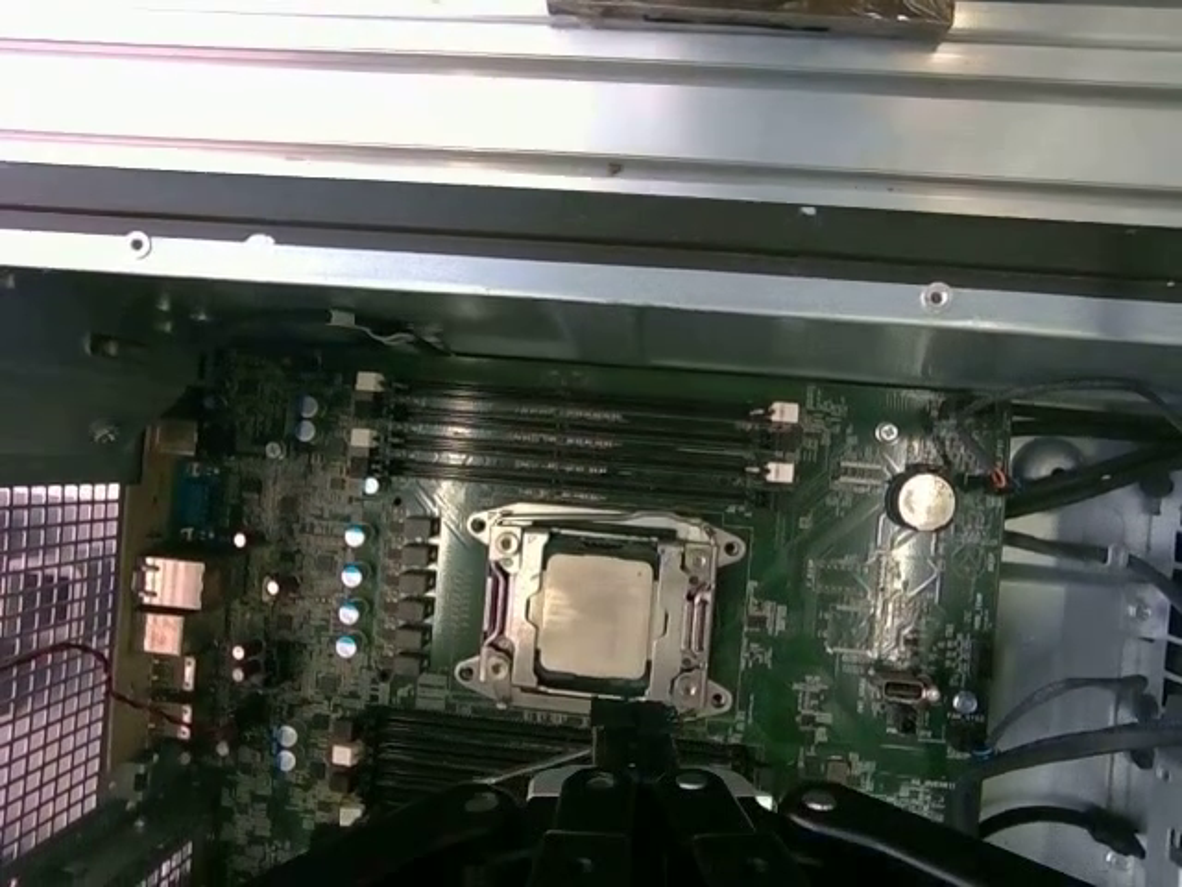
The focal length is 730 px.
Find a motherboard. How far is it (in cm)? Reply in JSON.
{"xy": [457, 549], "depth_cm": 27.9}
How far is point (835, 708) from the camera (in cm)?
26.8
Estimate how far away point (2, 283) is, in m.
0.167
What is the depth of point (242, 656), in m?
0.273
